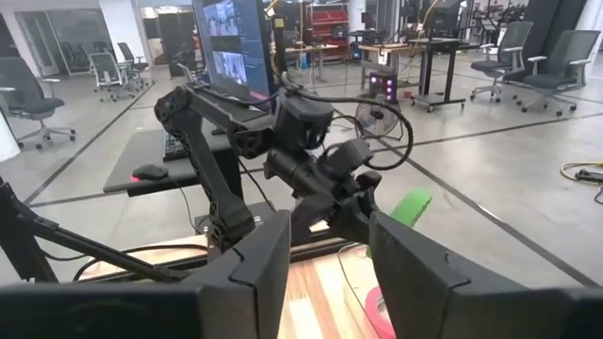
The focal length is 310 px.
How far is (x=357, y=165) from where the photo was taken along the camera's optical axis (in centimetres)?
38.3

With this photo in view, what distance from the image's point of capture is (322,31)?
18.513ft

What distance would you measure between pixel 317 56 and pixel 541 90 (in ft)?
12.225

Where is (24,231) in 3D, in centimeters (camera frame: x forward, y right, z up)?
(52.8, -48.3, -10.5)

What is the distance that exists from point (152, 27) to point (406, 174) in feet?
17.347

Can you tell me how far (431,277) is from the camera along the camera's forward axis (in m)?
0.064

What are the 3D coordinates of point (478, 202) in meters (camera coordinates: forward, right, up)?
(2.387, 1.382, -0.252)

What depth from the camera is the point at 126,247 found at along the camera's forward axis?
210.6 centimetres

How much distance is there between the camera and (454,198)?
2466 mm

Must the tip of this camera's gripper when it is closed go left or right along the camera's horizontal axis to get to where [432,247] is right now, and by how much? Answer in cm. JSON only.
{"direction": "right", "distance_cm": 2.2}

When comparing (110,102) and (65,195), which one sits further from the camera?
(110,102)

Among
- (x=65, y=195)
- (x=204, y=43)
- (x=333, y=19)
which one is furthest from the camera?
(x=333, y=19)

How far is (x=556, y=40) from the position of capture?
454.3 centimetres

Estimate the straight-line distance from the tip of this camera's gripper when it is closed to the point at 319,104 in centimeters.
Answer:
31.7

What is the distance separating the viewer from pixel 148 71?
19.149 feet

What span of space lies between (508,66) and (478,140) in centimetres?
210.4

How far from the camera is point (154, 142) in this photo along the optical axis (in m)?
1.309

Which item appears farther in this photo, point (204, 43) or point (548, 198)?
point (548, 198)

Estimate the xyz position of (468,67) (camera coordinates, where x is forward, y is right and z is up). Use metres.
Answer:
(6.251, 3.430, 2.134)

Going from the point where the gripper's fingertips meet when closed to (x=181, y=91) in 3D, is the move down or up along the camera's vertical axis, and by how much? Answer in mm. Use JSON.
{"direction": "up", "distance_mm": 161}

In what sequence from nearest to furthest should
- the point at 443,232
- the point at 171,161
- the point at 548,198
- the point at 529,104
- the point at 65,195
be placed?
the point at 171,161
the point at 443,232
the point at 548,198
the point at 65,195
the point at 529,104

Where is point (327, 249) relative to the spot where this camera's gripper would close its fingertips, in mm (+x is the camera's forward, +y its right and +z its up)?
(629, 50, -170)

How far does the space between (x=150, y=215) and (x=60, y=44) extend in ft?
15.894

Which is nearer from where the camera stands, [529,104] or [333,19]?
[529,104]

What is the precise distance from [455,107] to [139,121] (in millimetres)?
4971

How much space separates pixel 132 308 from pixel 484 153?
12.162ft

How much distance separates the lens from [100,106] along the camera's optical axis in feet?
17.776
